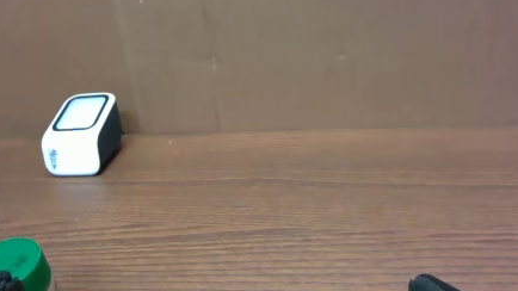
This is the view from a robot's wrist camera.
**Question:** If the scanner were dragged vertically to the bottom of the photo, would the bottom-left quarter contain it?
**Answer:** yes

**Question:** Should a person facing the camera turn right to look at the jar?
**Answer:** yes

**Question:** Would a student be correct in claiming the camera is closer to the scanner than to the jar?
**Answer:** no

